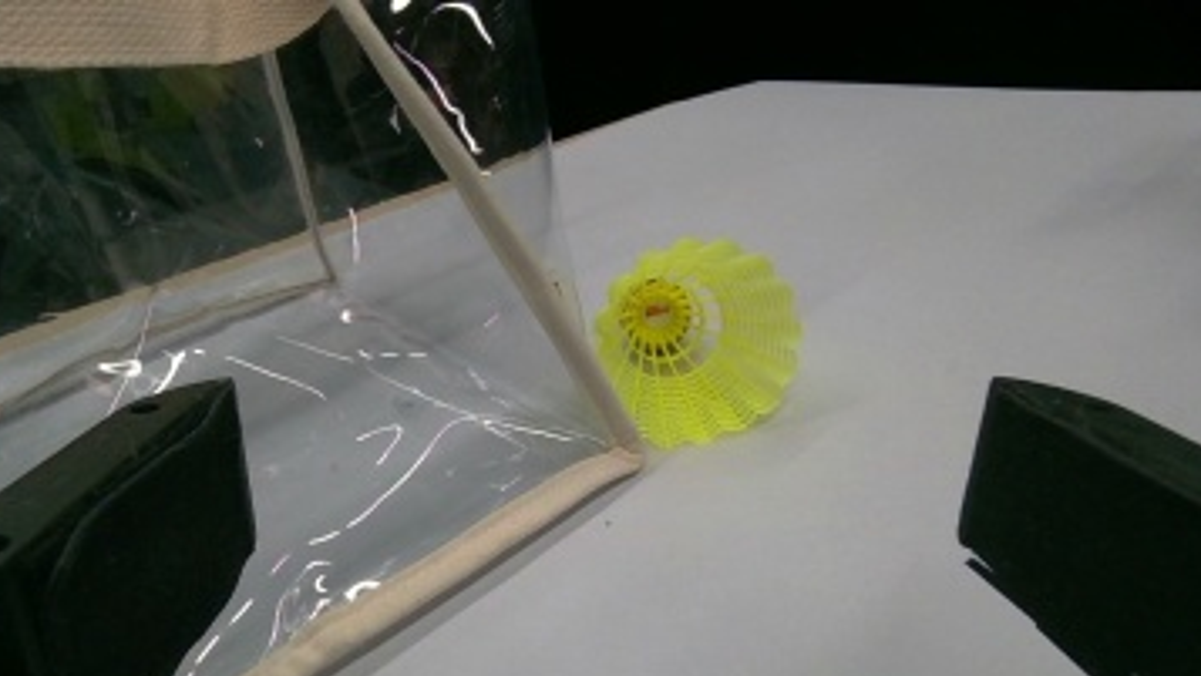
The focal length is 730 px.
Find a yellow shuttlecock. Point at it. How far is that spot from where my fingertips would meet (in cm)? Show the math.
Where the fingertips would meet: at (620, 417), depth ≈ 11.2 cm
Yellow shuttlecock: at (704, 378), depth ≈ 25.0 cm
Ahead = object depth - fingertip depth = 25.0 - 11.2 = 13.8 cm
Right of the fingertips ≈ 4.1 cm
Down from the fingertips ≈ -1.1 cm
Distance = √(ahead² + right² + down²) = √(13.8² + 4.1² + (-1.1)²) = 14.4 cm
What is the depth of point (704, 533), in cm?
19.6
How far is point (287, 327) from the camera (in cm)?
34.7
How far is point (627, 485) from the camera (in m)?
0.218
